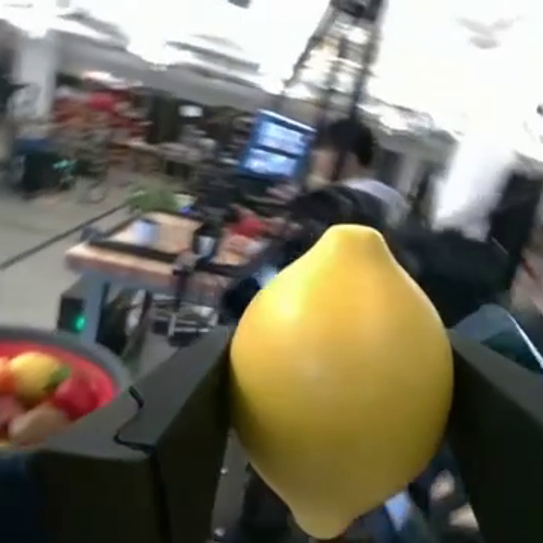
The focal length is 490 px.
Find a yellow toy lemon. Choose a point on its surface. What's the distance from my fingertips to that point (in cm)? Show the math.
Where the fingertips would meet: at (335, 361), depth ≈ 11.0 cm
Yellow toy lemon: at (341, 364), depth ≈ 8.4 cm
Ahead = object depth - fingertip depth = 8.4 - 11.0 = -2.6 cm
Right of the fingertips ≈ -0.1 cm
Down from the fingertips ≈ -0.4 cm
Distance = sqrt(ahead^2 + right^2 + down^2) = sqrt((-2.6)^2 + (-0.1)^2 + (-0.4)^2) = 2.6 cm
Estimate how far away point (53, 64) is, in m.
5.13
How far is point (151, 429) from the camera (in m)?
0.07
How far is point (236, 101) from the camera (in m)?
5.12
